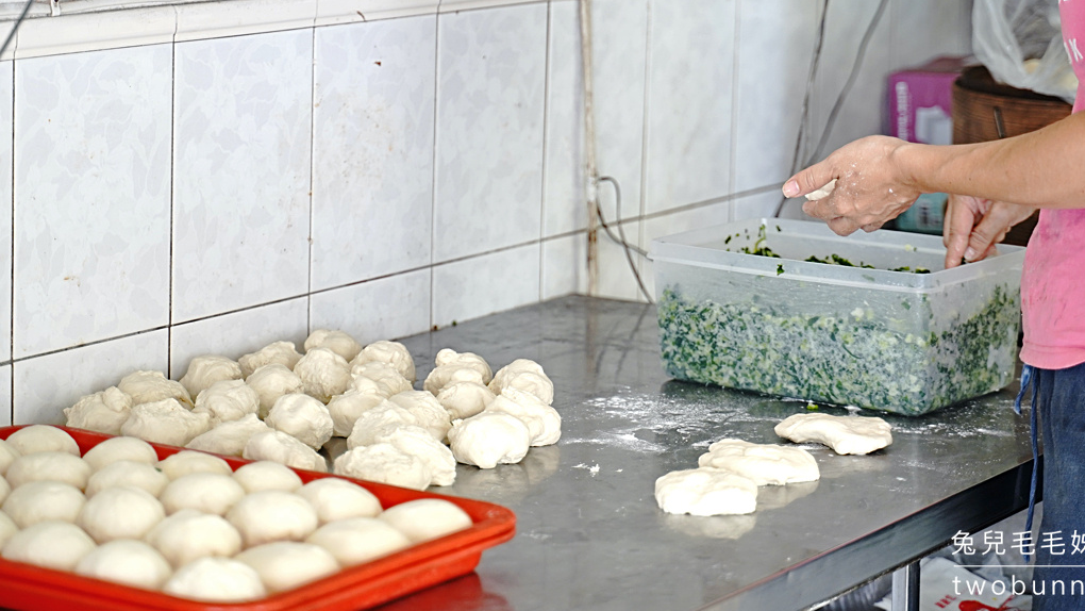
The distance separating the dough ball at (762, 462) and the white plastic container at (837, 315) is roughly 25 centimetres.
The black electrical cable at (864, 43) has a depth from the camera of 353 centimetres.
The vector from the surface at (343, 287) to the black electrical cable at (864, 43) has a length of 119 centimetres.
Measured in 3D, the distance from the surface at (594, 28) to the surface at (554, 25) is 8 centimetres.
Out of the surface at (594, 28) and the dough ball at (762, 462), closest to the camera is the dough ball at (762, 462).
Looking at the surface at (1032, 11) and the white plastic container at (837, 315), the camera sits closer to the white plastic container at (837, 315).
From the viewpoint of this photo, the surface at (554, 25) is 288 centimetres away.
